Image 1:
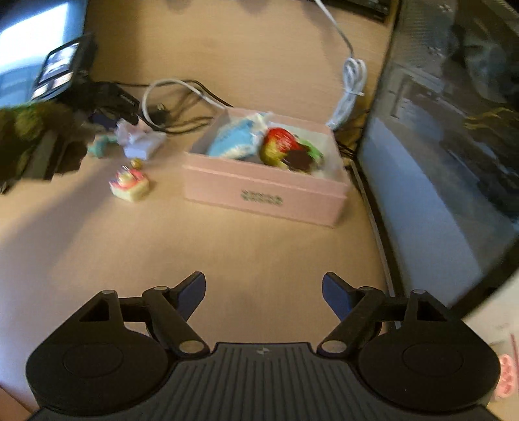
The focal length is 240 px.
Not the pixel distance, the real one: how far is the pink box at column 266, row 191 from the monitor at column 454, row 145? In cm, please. 21.4
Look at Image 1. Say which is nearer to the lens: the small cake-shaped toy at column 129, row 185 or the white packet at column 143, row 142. small cake-shaped toy
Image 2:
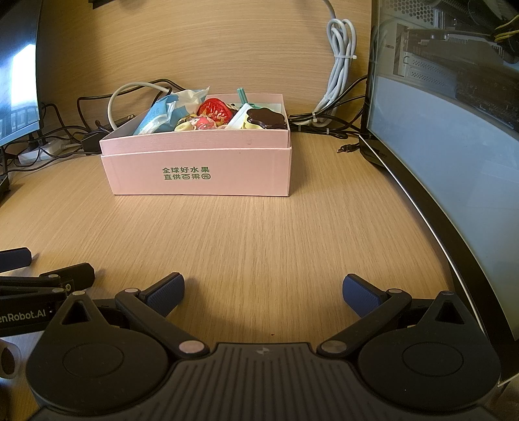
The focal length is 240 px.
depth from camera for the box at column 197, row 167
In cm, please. 21.8
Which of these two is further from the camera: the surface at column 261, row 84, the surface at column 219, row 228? surface at column 261, row 84
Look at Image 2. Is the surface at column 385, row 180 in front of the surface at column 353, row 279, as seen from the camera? no
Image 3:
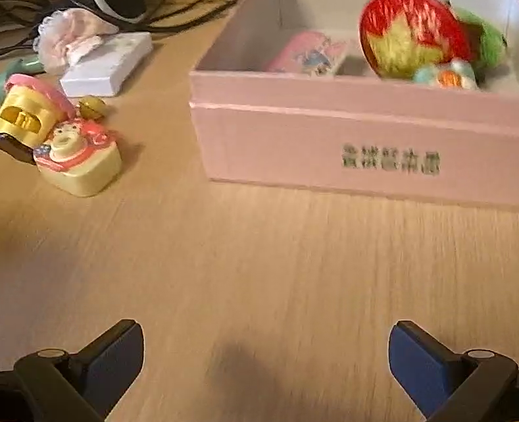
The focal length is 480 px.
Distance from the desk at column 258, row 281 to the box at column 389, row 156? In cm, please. 8.8
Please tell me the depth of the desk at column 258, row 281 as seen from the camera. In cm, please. 22.9
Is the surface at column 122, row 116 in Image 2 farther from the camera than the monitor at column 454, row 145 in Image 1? yes
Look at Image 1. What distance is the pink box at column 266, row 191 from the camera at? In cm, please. 28.9
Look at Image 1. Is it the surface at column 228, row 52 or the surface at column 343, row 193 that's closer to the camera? surface at column 343, row 193
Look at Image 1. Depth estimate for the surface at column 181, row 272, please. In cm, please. 23.3
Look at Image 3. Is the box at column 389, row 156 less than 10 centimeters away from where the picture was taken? no
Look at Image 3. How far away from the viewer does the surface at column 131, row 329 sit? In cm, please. 11.9
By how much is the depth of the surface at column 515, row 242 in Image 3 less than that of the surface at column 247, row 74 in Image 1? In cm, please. 18.9
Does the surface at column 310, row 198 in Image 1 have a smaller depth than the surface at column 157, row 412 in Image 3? no
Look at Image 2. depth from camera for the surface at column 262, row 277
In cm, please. 15.9
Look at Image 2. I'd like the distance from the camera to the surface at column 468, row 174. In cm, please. 13.0
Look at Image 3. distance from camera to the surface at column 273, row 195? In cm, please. 26.6
